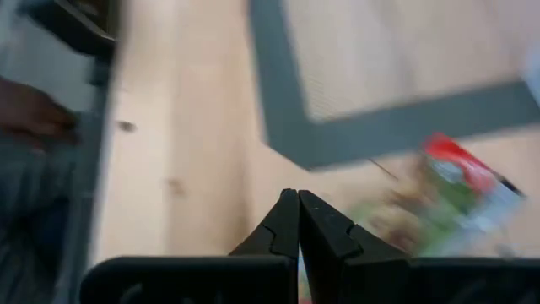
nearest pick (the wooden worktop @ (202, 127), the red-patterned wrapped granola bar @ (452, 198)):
the red-patterned wrapped granola bar
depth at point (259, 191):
6.1 inches
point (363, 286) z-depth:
1.8 inches
